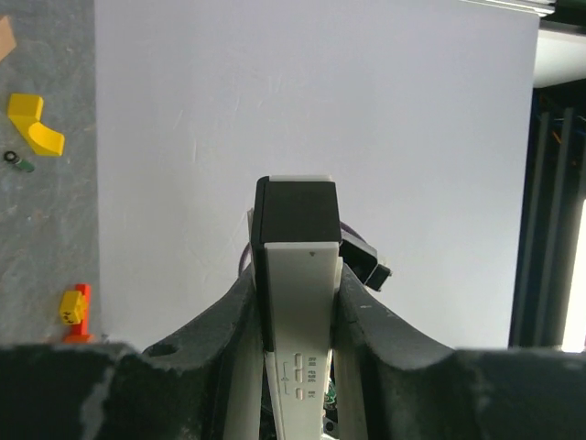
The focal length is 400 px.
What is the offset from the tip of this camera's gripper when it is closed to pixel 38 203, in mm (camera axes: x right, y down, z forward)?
(-288, -37, 302)

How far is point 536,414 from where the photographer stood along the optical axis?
0.099 ft

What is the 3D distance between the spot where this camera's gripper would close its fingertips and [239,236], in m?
0.66

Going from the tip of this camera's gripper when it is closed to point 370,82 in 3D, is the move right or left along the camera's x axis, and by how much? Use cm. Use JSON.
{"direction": "right", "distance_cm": 15.9}

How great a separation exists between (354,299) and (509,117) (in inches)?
37.71

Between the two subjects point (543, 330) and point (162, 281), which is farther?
point (543, 330)

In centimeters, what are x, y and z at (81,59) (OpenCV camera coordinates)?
(-31.6, -24.1, 59.8)

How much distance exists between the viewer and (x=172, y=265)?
780mm

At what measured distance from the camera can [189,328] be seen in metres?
0.09

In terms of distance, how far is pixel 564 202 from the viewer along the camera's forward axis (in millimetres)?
2154

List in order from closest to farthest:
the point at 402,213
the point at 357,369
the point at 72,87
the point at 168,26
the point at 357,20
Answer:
the point at 357,369
the point at 72,87
the point at 168,26
the point at 357,20
the point at 402,213

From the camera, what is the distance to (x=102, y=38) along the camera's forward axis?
694 millimetres

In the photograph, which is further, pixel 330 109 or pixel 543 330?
pixel 543 330

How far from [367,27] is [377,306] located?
0.82 metres

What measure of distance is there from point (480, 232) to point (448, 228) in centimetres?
8.8

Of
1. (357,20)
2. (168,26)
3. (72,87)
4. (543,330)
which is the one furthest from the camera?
(543,330)

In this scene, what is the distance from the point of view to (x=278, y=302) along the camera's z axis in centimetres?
11.2

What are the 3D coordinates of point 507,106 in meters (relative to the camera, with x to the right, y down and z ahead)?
(0.491, -0.259, 0.886)

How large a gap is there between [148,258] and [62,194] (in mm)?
267

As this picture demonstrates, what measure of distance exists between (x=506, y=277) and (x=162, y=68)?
90.0 cm

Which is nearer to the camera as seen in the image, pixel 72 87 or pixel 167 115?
pixel 72 87

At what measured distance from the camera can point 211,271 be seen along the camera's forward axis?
31.41 inches

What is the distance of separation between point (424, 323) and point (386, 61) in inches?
23.32

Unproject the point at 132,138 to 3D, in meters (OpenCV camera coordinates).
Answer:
(-0.294, -0.149, 0.733)

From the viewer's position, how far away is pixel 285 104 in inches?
31.00

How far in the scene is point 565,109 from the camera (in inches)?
84.61

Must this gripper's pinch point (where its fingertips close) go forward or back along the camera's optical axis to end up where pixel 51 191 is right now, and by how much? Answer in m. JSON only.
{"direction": "forward", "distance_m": 0.337}
